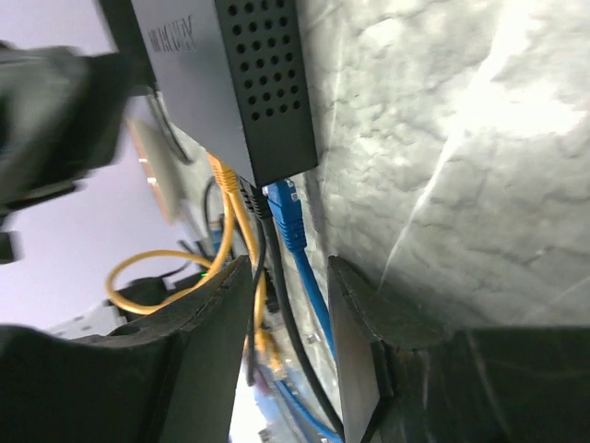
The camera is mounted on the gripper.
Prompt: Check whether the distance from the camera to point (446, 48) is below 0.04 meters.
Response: No.

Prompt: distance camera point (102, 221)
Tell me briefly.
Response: The z-distance from the camera to point (102, 221) is 0.728 meters.

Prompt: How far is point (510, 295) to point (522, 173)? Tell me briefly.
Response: The estimated distance from point (522, 173) to point (510, 295) is 0.028 meters.

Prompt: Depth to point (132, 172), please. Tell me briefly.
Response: The camera is separated from point (132, 172) by 0.720 meters.

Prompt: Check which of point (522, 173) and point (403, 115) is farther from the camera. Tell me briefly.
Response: Checking point (522, 173) against point (403, 115), the farther from the camera turns out to be point (403, 115).

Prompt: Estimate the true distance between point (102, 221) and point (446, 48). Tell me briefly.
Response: Going straight from point (102, 221) to point (446, 48) covers 0.788 meters.

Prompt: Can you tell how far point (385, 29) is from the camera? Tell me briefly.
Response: Point (385, 29) sits 0.081 meters from the camera.

